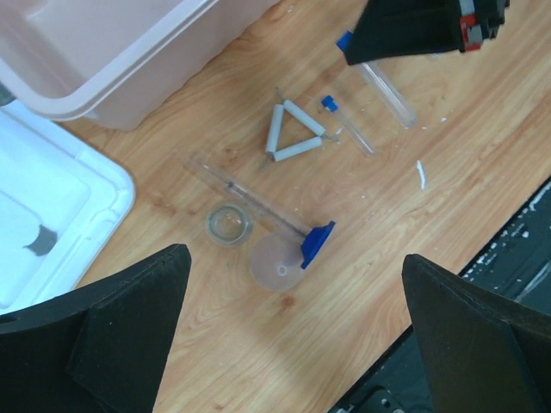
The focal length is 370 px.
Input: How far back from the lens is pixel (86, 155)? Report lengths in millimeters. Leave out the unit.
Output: 395
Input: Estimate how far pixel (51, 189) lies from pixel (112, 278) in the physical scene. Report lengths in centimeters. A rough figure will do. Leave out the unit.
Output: 35
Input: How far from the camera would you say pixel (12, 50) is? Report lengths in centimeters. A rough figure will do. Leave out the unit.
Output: 32
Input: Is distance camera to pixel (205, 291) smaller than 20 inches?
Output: Yes.
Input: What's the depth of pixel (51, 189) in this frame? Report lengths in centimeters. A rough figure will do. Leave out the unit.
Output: 40
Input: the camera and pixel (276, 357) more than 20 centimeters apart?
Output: Yes.
